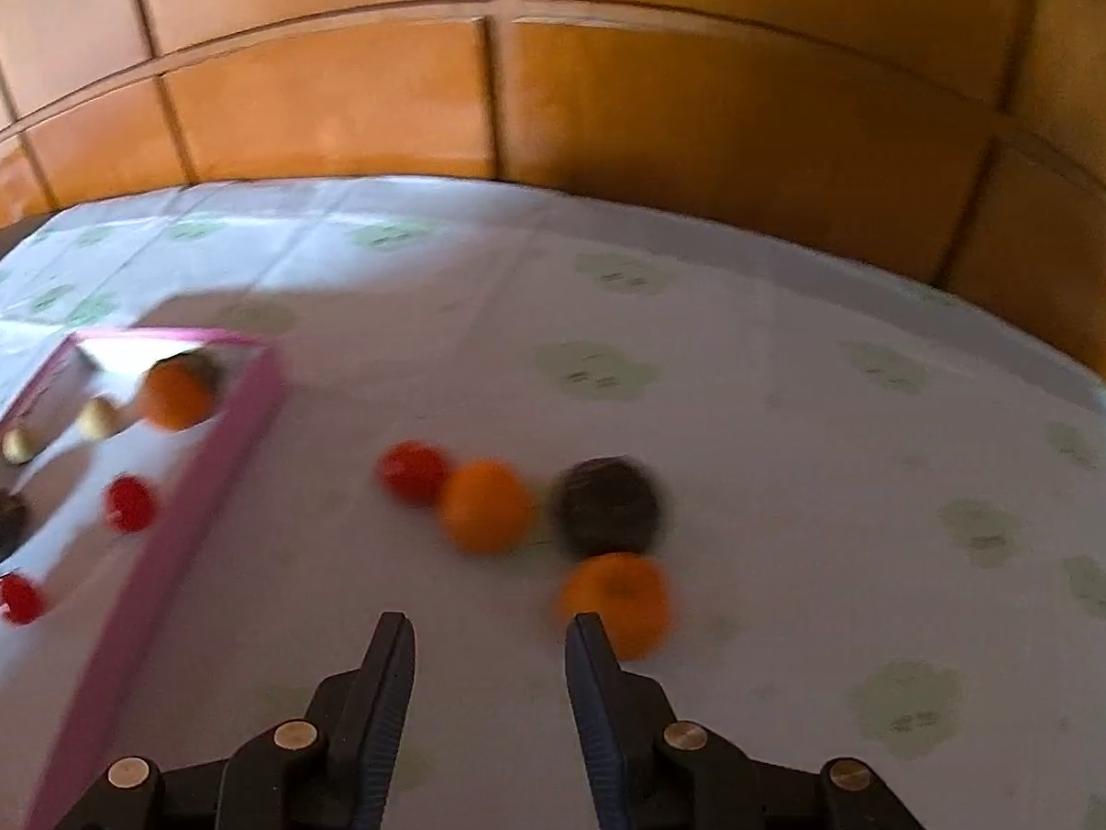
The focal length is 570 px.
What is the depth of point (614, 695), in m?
0.087
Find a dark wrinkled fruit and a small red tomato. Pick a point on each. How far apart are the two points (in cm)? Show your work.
Dark wrinkled fruit: pixel (604, 502), depth ~ 21.6 cm
Small red tomato: pixel (411, 469), depth ~ 23.4 cm
Gap across the image ~ 7.9 cm
Depth gap = 23.4 - 21.6 = 1.8 cm
Total distance = sqrt(gap across the image**2 + depth gap**2) = sqrt(7.9**2 + 1.8**2) = 8.1 cm
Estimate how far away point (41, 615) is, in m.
0.209
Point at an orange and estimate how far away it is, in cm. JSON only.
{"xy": [625, 589], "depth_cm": 18.4}
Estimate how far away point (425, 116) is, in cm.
40.3
